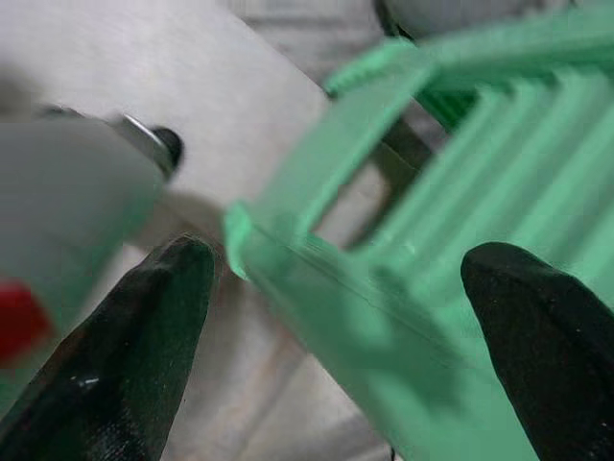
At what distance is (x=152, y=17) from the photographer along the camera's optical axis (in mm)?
535

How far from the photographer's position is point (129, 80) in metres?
0.541

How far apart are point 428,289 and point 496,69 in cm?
19.6

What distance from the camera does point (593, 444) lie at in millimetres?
63

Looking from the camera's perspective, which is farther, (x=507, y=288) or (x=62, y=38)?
(x=62, y=38)

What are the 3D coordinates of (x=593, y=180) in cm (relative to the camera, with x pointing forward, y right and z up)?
(19.7, 14.6, 2.5)

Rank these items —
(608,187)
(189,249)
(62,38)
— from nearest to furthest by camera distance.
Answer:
(189,249) → (608,187) → (62,38)

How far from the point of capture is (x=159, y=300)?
2.75 inches

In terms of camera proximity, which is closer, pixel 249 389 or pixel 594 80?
pixel 594 80

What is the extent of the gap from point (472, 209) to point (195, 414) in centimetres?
58.7

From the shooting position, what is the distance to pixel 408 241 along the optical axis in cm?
28.1

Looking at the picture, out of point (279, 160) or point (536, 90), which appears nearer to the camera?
point (536, 90)

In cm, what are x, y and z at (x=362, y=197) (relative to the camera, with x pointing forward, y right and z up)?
(69.2, 9.9, 5.5)

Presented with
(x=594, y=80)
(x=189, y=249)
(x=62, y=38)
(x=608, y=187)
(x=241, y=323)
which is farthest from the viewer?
(x=241, y=323)

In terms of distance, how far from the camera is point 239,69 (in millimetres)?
579

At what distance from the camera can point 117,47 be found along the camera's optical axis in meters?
0.529

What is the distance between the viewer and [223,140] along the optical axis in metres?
0.589

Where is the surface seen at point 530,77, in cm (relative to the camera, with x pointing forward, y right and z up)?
(28.4, 16.4, 11.1)

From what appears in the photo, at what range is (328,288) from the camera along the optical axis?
0.938ft

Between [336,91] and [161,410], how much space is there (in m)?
0.581

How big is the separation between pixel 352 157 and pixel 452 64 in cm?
12.3

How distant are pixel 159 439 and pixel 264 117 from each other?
567mm

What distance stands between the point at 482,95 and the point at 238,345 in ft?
1.671
